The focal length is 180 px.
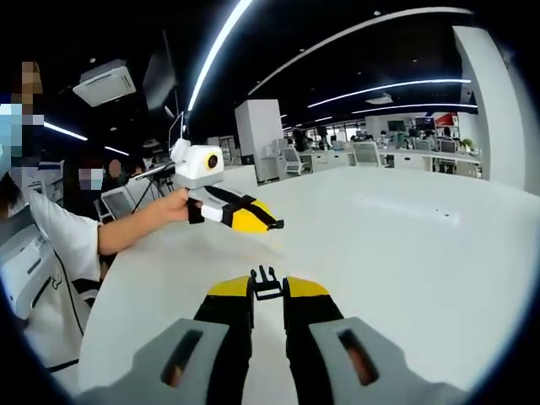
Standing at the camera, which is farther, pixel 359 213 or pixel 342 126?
pixel 342 126

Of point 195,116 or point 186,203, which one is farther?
point 195,116

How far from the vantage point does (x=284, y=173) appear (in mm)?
3972

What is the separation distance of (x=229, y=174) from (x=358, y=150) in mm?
1820

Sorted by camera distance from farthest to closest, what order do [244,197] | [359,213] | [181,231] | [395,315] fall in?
[181,231], [359,213], [244,197], [395,315]

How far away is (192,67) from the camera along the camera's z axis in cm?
242.0

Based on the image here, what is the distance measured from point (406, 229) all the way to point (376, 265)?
115mm

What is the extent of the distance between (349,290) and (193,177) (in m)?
0.254

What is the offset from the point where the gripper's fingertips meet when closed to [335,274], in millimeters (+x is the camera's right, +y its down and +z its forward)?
(65, 28, 57)

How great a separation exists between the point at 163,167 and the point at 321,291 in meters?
0.845

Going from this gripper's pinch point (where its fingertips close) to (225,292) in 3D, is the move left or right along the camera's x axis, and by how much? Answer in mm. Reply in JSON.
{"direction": "left", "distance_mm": 35}

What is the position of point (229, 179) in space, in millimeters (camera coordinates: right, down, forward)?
(-486, -287, 2146)

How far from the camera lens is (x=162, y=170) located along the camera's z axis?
73.2cm

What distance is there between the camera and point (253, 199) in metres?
0.284

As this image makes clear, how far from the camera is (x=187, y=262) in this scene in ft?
0.842

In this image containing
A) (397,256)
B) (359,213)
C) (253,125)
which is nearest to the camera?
(397,256)

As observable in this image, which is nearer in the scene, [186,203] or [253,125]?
[186,203]

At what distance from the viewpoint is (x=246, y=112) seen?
4.787 meters

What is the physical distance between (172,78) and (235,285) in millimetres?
860

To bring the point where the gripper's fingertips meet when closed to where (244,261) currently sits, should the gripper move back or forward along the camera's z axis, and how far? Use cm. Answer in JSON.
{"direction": "forward", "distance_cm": 11.8}

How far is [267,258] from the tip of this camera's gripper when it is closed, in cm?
12.1

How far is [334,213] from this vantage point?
36.5 cm

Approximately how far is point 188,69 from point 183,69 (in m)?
0.102

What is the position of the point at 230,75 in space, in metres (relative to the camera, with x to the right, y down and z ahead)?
(-0.877, -2.881, 3.224)

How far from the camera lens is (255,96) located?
4651 millimetres

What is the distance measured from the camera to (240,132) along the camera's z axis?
17.220ft

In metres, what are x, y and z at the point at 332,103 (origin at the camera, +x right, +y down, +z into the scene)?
(2.003, -3.184, 4.833)
